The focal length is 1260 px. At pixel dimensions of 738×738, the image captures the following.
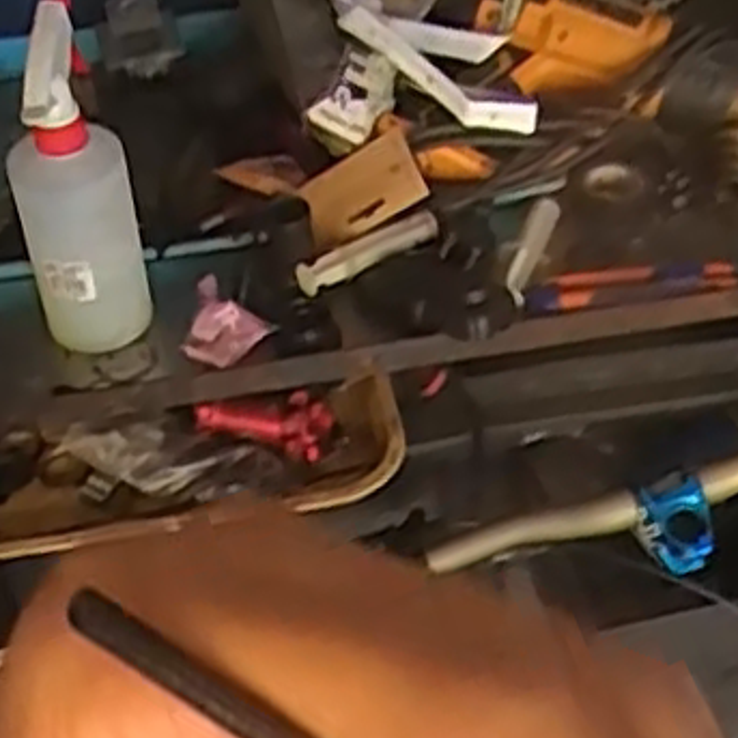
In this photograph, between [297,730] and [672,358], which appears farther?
[672,358]

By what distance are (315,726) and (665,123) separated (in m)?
0.865

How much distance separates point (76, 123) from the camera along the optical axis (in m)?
0.766

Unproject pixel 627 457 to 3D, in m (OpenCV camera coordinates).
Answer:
(0.215, 0.074, 1.060)

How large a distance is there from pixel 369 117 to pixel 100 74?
0.853 feet

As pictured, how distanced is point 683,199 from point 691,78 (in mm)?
85

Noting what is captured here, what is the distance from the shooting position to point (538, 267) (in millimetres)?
886

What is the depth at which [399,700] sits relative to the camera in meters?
0.122

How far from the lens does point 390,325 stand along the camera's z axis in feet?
2.745

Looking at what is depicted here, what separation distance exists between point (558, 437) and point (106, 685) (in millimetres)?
935

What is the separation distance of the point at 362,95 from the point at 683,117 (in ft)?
0.791

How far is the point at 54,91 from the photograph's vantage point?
744 mm

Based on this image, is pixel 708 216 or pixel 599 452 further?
pixel 599 452

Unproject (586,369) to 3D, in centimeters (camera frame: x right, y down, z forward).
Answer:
(16.1, 0.0, 94.6)

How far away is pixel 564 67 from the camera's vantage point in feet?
3.067

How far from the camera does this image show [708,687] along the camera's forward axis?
52.42 inches

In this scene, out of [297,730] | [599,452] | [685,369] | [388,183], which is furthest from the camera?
[599,452]

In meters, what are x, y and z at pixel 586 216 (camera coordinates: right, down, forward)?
(0.156, -0.110, 0.920)

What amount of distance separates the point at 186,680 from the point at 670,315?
2.506 ft

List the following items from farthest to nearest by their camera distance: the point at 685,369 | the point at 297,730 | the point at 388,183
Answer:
the point at 685,369 > the point at 388,183 > the point at 297,730

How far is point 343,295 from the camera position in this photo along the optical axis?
2.828 feet

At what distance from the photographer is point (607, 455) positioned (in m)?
1.059

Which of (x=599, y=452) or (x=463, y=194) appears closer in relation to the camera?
(x=463, y=194)
